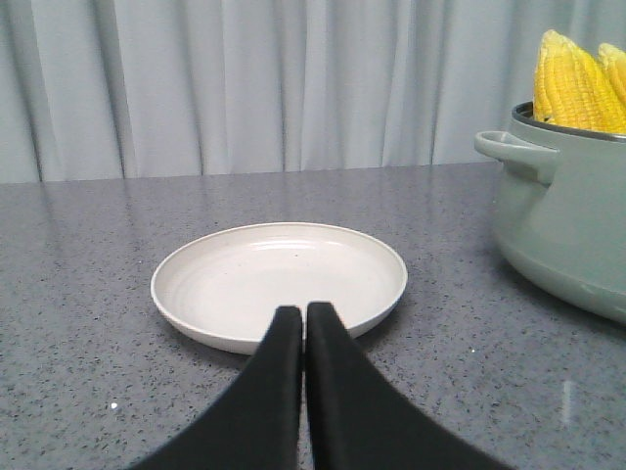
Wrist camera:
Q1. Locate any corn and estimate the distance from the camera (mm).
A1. (577, 84), 390 mm

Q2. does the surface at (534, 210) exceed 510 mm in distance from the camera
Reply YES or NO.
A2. NO

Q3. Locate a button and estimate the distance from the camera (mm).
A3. There isn't a button in this view.

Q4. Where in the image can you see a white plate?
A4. (278, 278)

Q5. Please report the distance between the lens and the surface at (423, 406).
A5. About 280 mm

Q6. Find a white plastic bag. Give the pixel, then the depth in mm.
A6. This image doesn't seem to have a white plastic bag in it.

